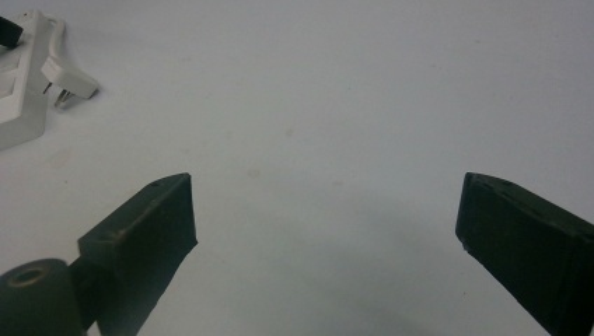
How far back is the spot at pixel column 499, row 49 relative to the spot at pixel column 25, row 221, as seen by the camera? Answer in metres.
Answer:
approx. 0.042 metres
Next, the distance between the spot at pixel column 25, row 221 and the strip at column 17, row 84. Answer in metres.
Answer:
approx. 0.157 metres
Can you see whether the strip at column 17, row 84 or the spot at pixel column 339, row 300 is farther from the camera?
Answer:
the strip at column 17, row 84
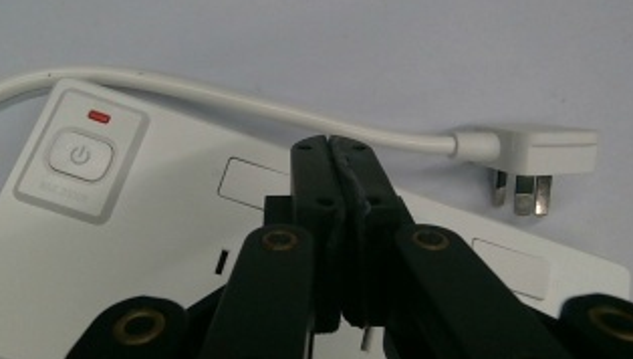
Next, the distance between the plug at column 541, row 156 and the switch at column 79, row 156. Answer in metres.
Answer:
approx. 0.157 metres
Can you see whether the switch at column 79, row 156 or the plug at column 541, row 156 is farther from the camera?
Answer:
the plug
